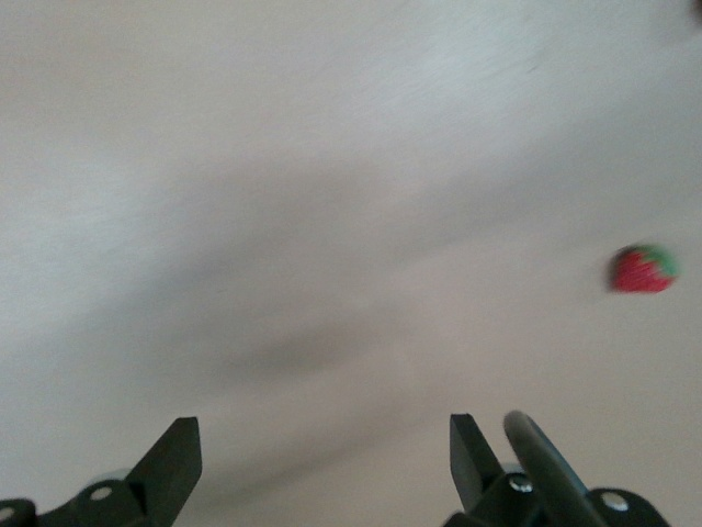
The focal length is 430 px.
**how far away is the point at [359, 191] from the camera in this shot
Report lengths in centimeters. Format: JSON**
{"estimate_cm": 27.9}

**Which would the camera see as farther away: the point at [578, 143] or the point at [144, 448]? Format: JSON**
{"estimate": "point at [144, 448]"}

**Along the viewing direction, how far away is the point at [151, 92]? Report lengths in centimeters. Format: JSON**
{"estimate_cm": 25.9}

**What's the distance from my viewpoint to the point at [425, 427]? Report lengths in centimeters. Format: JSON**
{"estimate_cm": 33.1}

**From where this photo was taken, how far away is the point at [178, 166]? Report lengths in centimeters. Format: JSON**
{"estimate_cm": 27.2}

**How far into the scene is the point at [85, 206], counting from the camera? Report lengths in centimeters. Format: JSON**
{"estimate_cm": 27.8}

